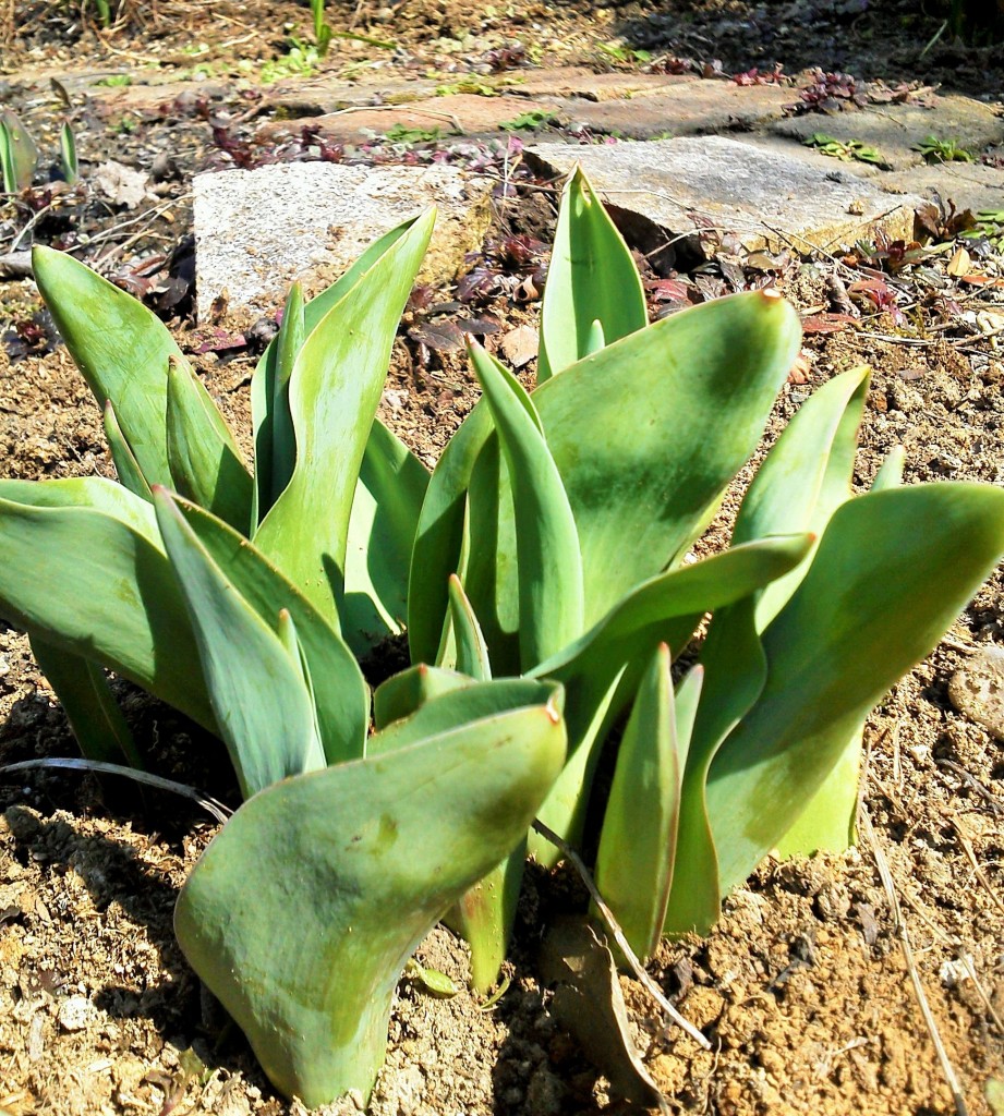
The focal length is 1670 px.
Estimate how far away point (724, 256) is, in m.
0.899
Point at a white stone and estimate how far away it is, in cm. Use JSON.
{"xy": [738, 190], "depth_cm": 98.4}
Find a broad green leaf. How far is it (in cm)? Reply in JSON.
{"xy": [338, 420], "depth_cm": 56.1}
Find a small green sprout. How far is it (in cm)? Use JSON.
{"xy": [843, 148], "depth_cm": 111.6}
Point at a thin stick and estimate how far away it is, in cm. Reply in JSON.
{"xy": [620, 934], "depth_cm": 56.0}
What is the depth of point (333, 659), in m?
0.523
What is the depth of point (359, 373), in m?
0.564
